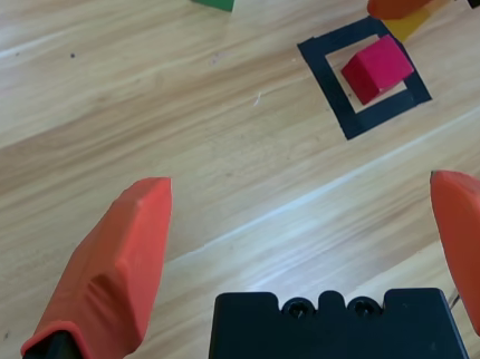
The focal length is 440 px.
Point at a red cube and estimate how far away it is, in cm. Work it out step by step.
Location: (378, 67)
Opposite edges: (351, 85), (402, 52)
Apparent size = sqrt((402 - 351)**2 + (85 - 52)**2) = 61 px
Actual size ~ 5.3 cm
Depth = focal length * actual size / apparent size = 440 * 5.3 / 61 = 38.2 cm
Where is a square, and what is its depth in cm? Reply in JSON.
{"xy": [354, 123], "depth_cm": 41.0}
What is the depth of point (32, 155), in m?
0.350
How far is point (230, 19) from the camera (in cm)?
40.7
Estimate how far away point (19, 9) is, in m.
0.372
